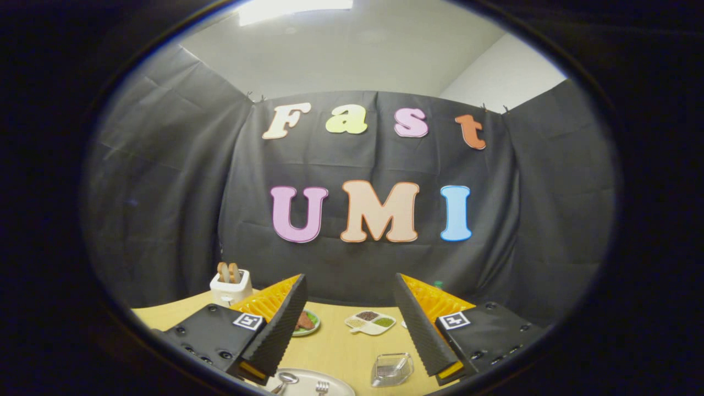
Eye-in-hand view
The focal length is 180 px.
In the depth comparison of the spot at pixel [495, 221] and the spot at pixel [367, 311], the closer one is the spot at pixel [367, 311].
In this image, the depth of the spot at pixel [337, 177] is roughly 32 inches.
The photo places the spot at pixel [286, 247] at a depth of 31 inches.
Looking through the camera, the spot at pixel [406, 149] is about 32 inches away.
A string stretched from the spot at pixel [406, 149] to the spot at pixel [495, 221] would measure 24 inches.
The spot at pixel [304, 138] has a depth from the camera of 33 inches.
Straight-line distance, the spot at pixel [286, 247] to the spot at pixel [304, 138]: 25 inches.
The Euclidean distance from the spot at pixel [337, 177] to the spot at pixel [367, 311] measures 27 inches.
